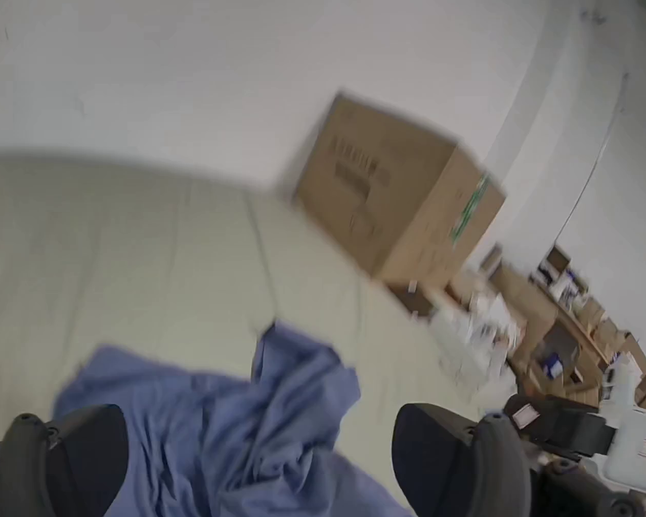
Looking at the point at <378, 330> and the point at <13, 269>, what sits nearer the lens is the point at <13, 269>.
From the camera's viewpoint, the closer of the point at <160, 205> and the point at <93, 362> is the point at <93, 362>.
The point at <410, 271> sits 98 centimeters from the camera.
